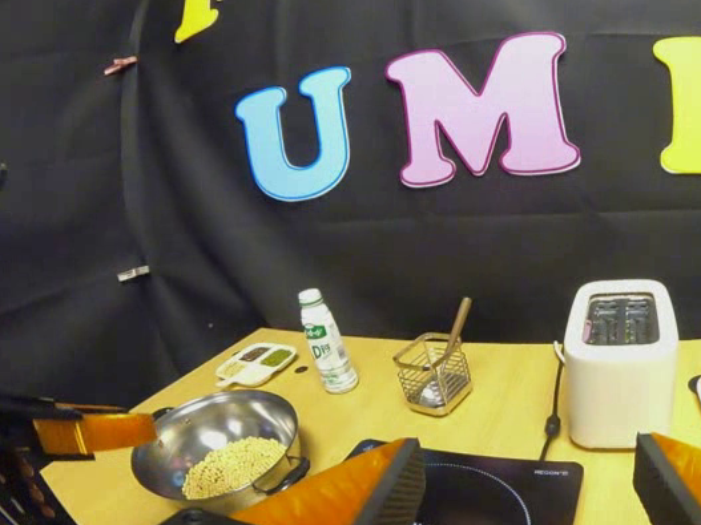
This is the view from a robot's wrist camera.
The z-distance from the camera to the point at (667, 383) is 34.4 cm.
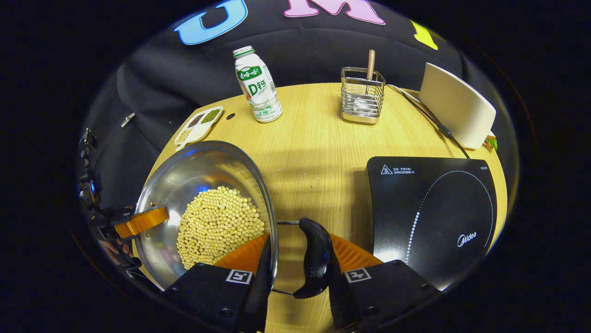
The z-distance from the camera to the point at (267, 90) is 25.7 cm.
